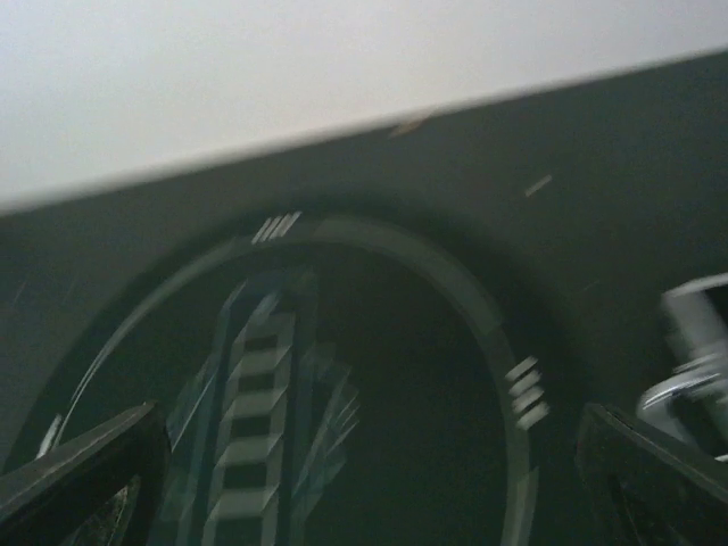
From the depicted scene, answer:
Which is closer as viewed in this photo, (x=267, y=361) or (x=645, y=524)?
(x=645, y=524)

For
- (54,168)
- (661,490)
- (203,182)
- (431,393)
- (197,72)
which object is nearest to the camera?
(661,490)

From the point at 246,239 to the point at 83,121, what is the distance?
1.003ft

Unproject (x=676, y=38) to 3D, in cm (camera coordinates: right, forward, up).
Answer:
(29.9, 41.5, 22.3)

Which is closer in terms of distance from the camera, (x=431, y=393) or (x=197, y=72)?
(x=431, y=393)

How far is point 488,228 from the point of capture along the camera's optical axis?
37.2 centimetres

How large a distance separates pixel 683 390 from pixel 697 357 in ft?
0.07

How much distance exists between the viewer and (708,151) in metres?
0.35

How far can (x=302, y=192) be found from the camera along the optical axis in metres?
0.47

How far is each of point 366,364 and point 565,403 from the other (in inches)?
5.40

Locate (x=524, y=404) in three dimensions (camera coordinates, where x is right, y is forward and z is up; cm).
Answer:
(10.6, 28.5, -8.4)

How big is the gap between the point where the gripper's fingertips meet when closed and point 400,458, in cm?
21.3

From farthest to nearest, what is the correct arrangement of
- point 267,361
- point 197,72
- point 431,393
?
point 197,72
point 267,361
point 431,393

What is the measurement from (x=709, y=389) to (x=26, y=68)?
2.321 feet

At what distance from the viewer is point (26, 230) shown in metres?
0.61

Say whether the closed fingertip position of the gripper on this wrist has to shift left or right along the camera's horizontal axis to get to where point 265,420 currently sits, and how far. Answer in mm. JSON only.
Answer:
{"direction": "left", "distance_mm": 73}

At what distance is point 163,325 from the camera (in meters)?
0.42

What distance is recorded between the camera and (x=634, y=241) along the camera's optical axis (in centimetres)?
32.8

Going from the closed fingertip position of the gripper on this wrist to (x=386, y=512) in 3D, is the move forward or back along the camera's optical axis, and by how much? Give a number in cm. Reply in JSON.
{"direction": "forward", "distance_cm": 17.7}

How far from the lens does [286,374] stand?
0.35 m

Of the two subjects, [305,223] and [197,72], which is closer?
[305,223]

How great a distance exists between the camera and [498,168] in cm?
40.7

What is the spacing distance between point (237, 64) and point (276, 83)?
46mm

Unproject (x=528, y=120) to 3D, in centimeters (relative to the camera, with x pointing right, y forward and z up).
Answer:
(16.5, 43.3, 15.1)

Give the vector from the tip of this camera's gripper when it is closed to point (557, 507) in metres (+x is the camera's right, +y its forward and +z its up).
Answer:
(0.109, 0.153, -0.098)

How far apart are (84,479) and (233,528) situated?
0.876 ft

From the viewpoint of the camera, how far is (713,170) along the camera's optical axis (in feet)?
1.12
